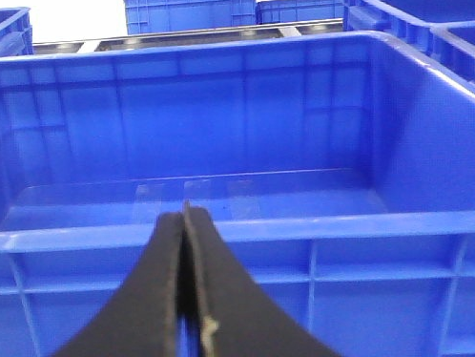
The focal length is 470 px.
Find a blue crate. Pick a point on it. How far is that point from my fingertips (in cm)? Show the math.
Where the fingertips would meet: pixel (186, 246), depth ≈ 11.7 cm
Blue crate: pixel (231, 8), depth ≈ 155.7 cm
Ahead = object depth − fingertip depth = 155.7 − 11.7 = 144.0 cm
Right of the fingertips ≈ 18.6 cm
Down from the fingertips ≈ -39.3 cm
Total distance = √(ahead² + right² + down²) = √(144.0² + 18.6² + (-39.3)²) = 150.4 cm
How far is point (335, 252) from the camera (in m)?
0.215
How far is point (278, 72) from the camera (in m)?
0.502
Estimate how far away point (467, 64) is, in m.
0.414
